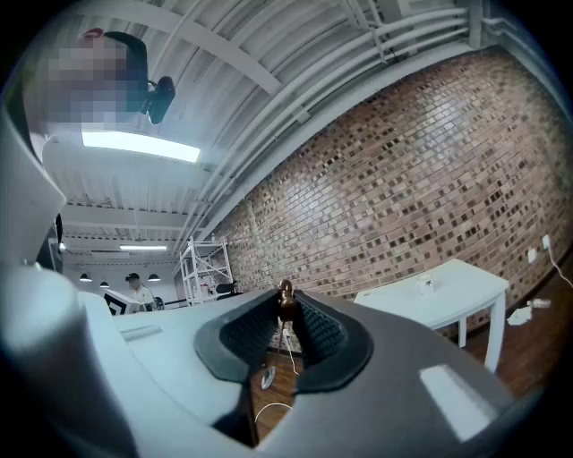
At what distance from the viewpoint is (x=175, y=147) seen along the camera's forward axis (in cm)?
95.2

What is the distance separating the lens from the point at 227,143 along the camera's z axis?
1.69 m

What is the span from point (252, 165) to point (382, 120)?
1759 mm

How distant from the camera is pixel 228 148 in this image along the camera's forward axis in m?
1.76

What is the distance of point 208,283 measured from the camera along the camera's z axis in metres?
2.02

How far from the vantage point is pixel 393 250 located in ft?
2.83

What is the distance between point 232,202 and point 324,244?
1784 mm

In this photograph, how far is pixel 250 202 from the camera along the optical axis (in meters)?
1.95

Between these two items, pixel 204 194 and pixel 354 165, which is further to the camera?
pixel 204 194

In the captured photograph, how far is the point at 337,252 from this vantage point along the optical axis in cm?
113.8

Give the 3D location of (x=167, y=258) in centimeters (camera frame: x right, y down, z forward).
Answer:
(-376.5, 103.2, 338.9)

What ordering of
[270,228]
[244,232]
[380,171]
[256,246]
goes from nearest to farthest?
[380,171], [270,228], [256,246], [244,232]

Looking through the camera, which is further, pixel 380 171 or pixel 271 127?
pixel 271 127

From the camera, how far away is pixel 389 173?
35.03 inches

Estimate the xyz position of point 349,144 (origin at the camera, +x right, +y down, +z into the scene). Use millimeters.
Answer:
(581, -767, 1089)

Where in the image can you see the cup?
[425, 285]

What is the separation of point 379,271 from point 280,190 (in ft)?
4.26

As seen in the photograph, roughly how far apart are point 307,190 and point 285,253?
2.377ft
